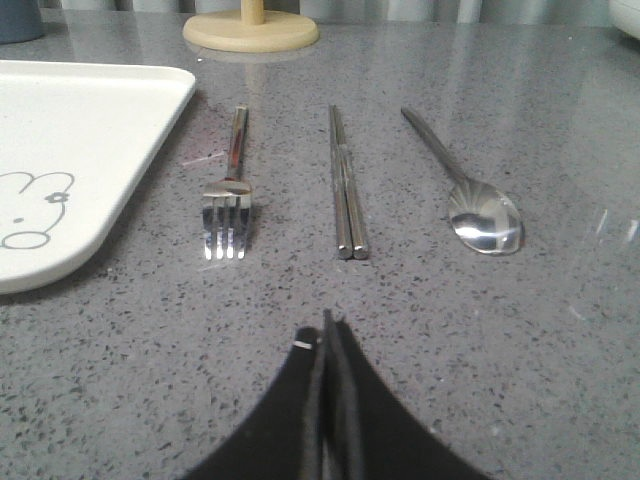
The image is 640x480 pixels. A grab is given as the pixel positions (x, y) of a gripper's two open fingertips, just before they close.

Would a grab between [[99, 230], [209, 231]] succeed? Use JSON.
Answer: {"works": false, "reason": "finger_hits_object"}

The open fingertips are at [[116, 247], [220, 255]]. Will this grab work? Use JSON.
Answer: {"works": false, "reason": "misses"}

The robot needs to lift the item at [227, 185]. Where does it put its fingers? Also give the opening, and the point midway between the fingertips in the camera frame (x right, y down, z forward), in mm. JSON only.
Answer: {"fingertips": [[182, 219], [273, 219]], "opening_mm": 44, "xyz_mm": [-43, -5, 241]}

